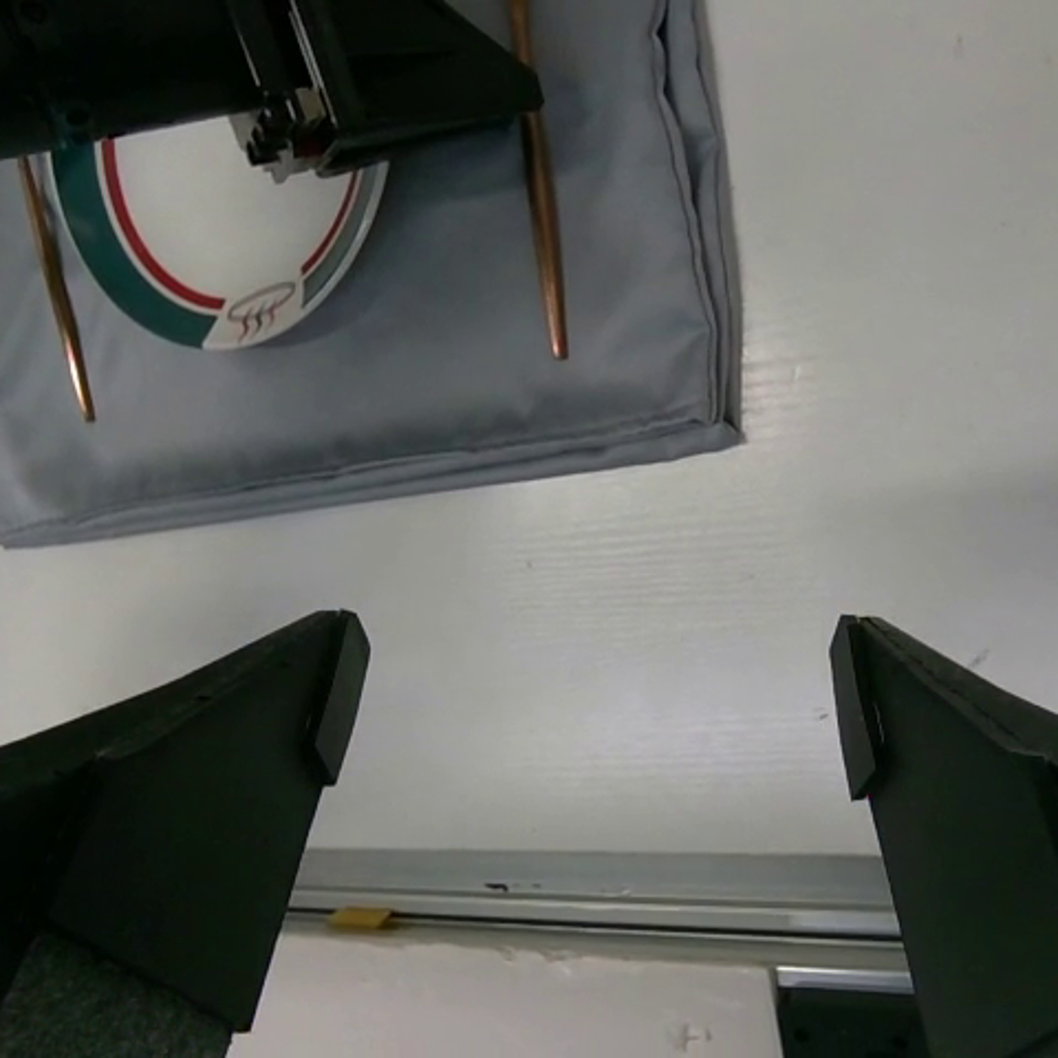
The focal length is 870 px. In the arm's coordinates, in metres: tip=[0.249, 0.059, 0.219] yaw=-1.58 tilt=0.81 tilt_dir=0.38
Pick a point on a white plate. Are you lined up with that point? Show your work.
White plate: pixel (212, 241)
Spot straight below the gripper: (811, 506)
Offset right in the picture ~ -0.285 m
Offset up in the picture ~ 0.116 m
Picture right, in the arm's axes = (cos(yaw), sin(yaw)) = (cos(-1.58), sin(-1.58)) = (-0.009, -1.000)
Picture up, in the arm's axes = (-sin(yaw), cos(yaw)) = (1.000, -0.009)
Move = offset right * picture right + offset up * picture up = -0.285 * (-0.009, -1.000) + 0.116 * (1.000, -0.009) = (0.119, 0.284) m
Goal = tip + move = (0.249, 0.059) + (0.119, 0.284) = (0.368, 0.343) m
Length of the move = sqrt(0.119**2 + 0.284**2) = 0.308 m
Lined up (within 0.02 m)? 0.308 >= 0.02, so no
